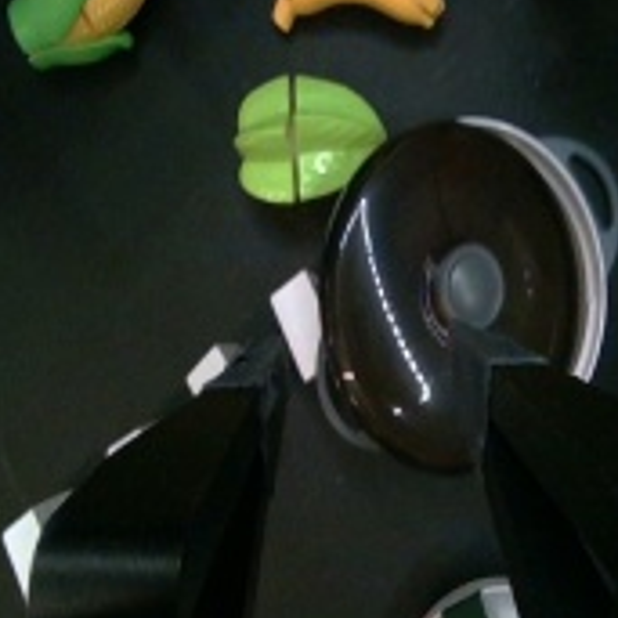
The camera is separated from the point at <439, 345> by 22.5 cm.
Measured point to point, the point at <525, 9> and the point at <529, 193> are 11.7 cm apart.
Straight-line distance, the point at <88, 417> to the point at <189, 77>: 15.6 cm.
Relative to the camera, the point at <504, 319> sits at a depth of 22.1 cm.
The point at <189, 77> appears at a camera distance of 32.8 cm.
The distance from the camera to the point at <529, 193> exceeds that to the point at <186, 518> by 14.4 cm.
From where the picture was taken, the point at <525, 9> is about 29.8 cm away.
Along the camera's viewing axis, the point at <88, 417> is 32.7 cm out.
